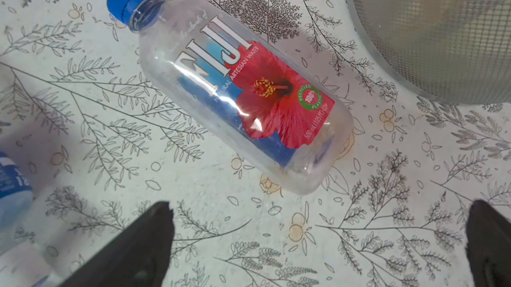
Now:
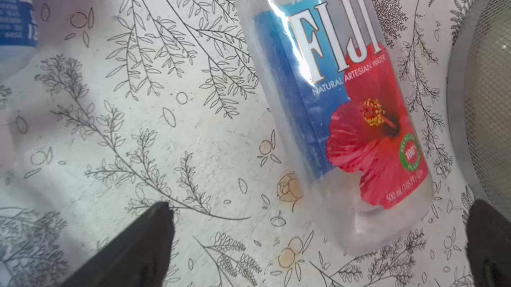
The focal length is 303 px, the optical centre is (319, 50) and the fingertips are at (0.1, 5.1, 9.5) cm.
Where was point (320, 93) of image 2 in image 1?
[222, 98]
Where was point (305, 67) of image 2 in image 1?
[201, 88]
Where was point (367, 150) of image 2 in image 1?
[273, 114]
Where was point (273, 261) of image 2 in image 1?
[286, 241]
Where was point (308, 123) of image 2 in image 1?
[228, 123]
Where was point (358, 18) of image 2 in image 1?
[221, 35]
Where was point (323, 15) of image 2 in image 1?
[195, 48]
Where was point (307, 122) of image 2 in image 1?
[228, 123]
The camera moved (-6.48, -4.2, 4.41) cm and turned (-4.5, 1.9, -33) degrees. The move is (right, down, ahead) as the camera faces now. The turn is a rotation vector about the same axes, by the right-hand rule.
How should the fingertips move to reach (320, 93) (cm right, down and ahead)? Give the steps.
Same point in image 1: (222, 98)
Lens distortion: small
With the camera's turn undone = (222, 98) rotated by (4.5, -1.9, 33) degrees = (208, 12)
Disparity in x = 208 - 320 = -112 px
Pixels from centre = 208 - 319 = -111 px
Depth = (focal length · move right - pixels from centre · move ahead) / disparity = (303 · (-6.48) - (-111) · 4.41) / (-112) = (-1963.44 - (-489.51)) / (-112) = -1473.93 / (-112) = 13.2 cm
Right of the camera ≈ 0.0 cm
Down from the camera ≈ 1.7 cm
Offset = (right, down, depth) - fingertips = (0.0, 1.7, 13.2) - (0.1, 5.1, 9.5) = (-0.1, -3.4, 3.7) cm
Is that point where the fingertips would close? no
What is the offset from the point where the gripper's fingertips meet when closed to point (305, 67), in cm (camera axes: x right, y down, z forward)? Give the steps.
Same point in image 1: (201, 88)
Lens distortion: small
With the camera's turn undone = (201, 88) rotated by (4.5, -1.9, 33) degrees = (195, -9)
Disparity in x = 195 - 305 = -110 px
Pixels from centre = 195 - 319 = -124 px
Depth = (focal length · move right - pixels from centre · move ahead) / disparity = (303 · (-6.48) - (-124) · 4.41) / (-110) = (-1963.44 - (-546.84)) / (-110) = -1416.6 / (-110) = 12.9 cm
Right of the camera = (x - centre x) · depth / focal length = (305 - 319) · 12.9 / 303 = -0.6 cm
Down from the camera = (y - centre y) · depth / focal length = (67 - 50) · 12.9 / 303 = 0.7 cm
Offset = (right, down, depth) - fingertips = (-0.6, 0.7, 12.9) - (0.1, 5.1, 9.5) = (-0.7, -4.4, 3.4) cm
Is that point where the fingertips would close? no
